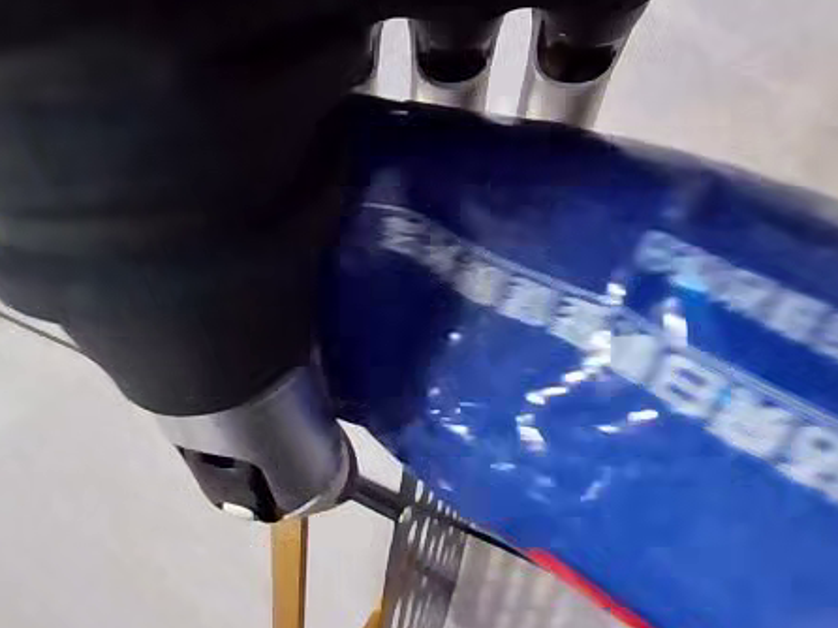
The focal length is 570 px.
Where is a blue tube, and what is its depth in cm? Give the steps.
Pixel: (613, 390)
Edges: (628, 621), (706, 159)
Size in pixels = sqrt((706 - 628)^2 + (621 - 159)^2) = 469 px
True size: about 6.0 cm
Depth = focal length * true size / size in pixels = 570 * 6.0 / 469 = 7.3 cm
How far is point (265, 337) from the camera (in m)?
0.069
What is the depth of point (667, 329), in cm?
6.5
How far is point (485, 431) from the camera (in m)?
0.078
